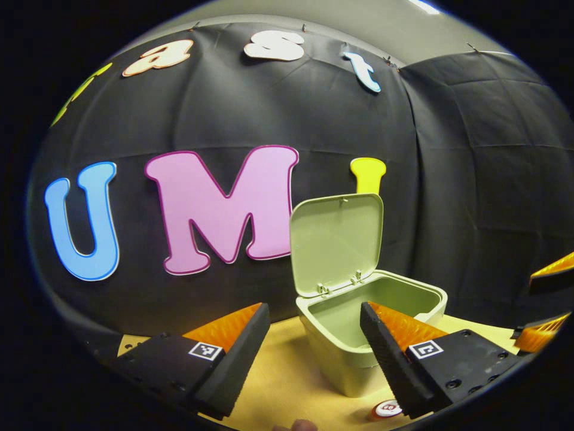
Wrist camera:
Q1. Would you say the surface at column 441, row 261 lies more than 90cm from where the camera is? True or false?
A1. False.

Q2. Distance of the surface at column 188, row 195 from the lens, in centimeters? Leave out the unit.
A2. 36.0

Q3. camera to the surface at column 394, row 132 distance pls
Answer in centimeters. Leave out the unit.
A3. 56.9

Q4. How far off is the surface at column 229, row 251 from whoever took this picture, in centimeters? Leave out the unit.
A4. 41.1

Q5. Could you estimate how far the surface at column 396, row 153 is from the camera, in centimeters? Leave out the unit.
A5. 57.6

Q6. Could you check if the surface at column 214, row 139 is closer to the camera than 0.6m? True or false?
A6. True.

